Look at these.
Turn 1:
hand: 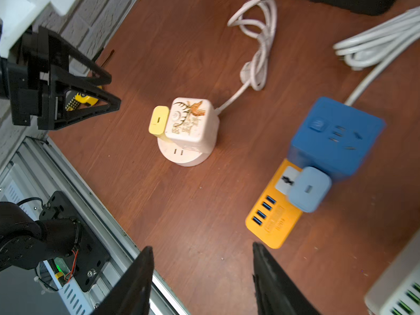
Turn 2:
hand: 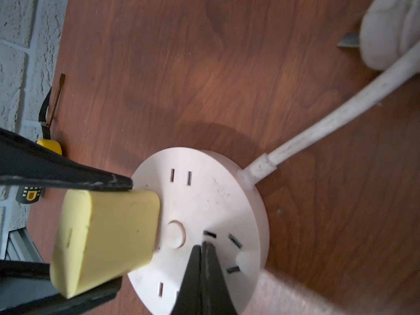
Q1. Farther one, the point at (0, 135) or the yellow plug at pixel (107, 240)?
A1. yellow plug at pixel (107, 240)

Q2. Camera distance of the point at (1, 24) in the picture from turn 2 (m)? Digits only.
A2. 0.278

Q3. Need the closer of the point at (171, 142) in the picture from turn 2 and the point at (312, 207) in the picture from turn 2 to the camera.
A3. point at (312, 207) in the picture from turn 2

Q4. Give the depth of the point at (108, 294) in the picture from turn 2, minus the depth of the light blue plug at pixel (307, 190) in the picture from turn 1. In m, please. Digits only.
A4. -0.085

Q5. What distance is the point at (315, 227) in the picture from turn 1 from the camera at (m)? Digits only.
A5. 0.242

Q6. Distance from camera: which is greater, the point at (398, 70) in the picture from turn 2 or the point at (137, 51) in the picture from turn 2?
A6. point at (137, 51) in the picture from turn 2

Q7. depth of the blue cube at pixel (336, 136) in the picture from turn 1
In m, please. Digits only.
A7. 0.178

